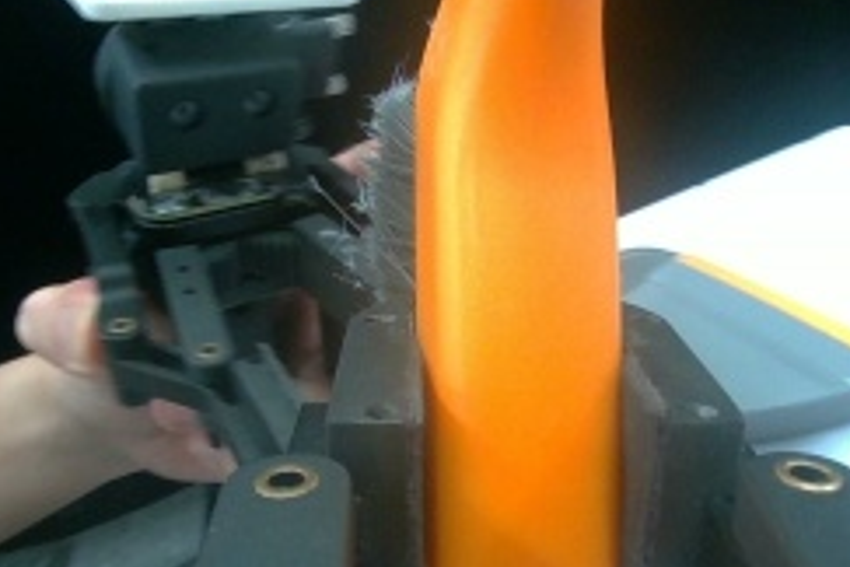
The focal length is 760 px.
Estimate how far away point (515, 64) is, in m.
0.08
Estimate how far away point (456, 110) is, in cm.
8.0
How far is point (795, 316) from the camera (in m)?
0.38
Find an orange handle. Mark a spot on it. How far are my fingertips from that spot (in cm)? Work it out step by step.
Where the fingertips would meet: pixel (506, 415), depth ≈ 11.2 cm
Orange handle: pixel (519, 351), depth ≈ 8.1 cm
Forward = object depth - fingertip depth = 8.1 - 11.2 = -3.1 cm
Right of the fingertips ≈ -0.1 cm
Down from the fingertips ≈ -0.9 cm
Distance = √(forward² + right² + down²) = √((-3.1)² + (-0.1)² + (-0.9)²) = 3.2 cm
